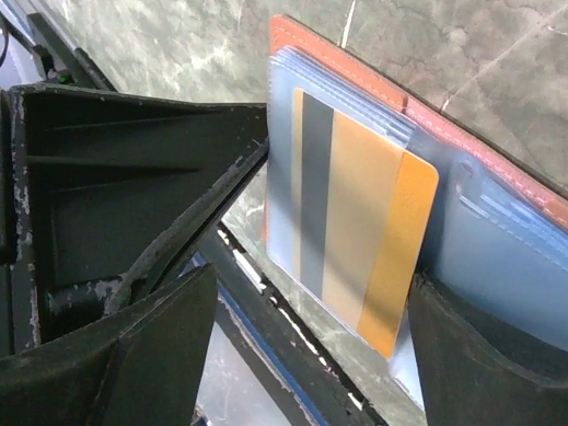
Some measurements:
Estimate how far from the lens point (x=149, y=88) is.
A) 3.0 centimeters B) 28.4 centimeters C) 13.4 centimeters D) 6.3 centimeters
B) 28.4 centimeters
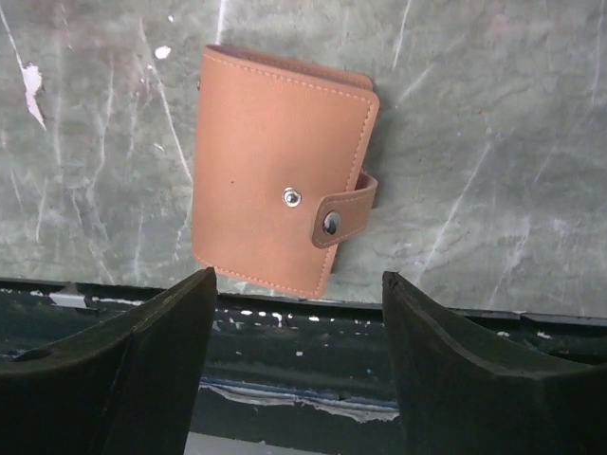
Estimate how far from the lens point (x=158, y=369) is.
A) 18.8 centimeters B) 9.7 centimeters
B) 9.7 centimeters
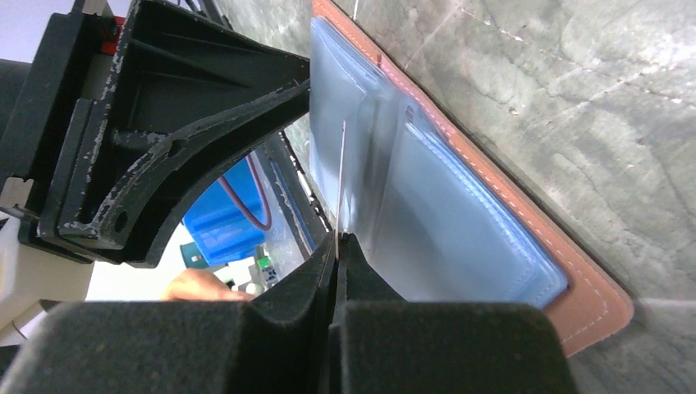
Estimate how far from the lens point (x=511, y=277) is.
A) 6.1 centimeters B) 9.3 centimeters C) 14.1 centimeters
B) 9.3 centimeters
